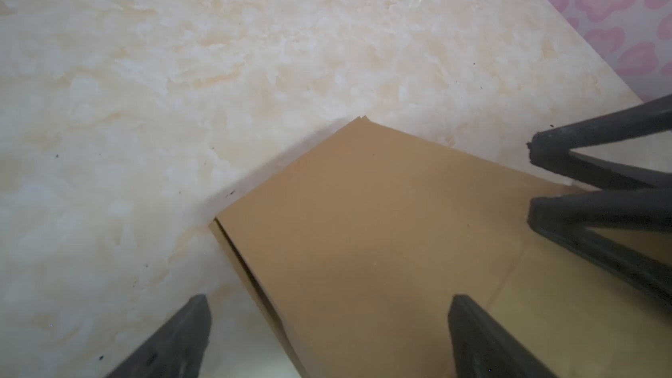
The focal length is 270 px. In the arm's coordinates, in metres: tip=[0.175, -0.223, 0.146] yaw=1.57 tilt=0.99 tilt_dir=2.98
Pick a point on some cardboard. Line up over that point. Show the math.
Cardboard: pixel (388, 224)
Going straight down, the gripper lands at: (307, 310)
Offset right in the picture ≈ 0.049 m
Offset up in the picture ≈ 0.044 m
Picture right, in the arm's axes = (cos(yaw), sin(yaw)) = (cos(1.57), sin(1.57)) = (0.001, 1.000)
Picture up, in the arm's axes = (-sin(yaw), cos(yaw)) = (-1.000, 0.001)
Move = offset right × picture right + offset up × picture up = 0.049 × (0.001, 1.000) + 0.044 × (-1.000, 0.001) = (-0.044, 0.049) m
Target = tip + move = (0.175, -0.223) + (-0.044, 0.049) = (0.131, -0.174) m
Distance to move = √((-0.044)² + 0.049²) = 0.066 m
Lined up before the move (within 0.02 m)? 0.066 ≥ 0.02, so no
